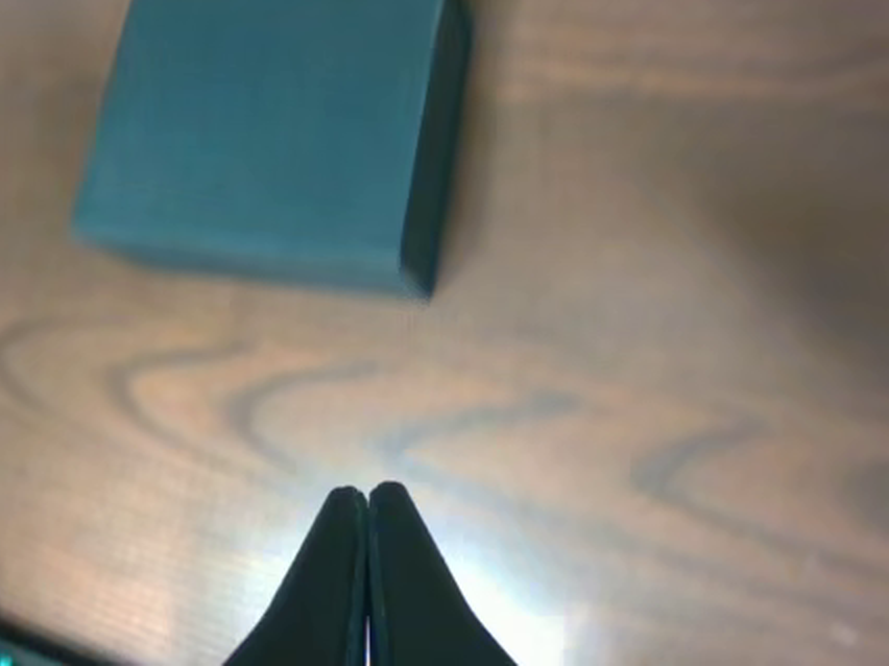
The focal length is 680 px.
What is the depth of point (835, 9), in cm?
36.9
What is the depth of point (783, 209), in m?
0.353
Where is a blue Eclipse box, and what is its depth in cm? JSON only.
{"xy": [268, 172], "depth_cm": 35.7}
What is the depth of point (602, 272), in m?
0.374
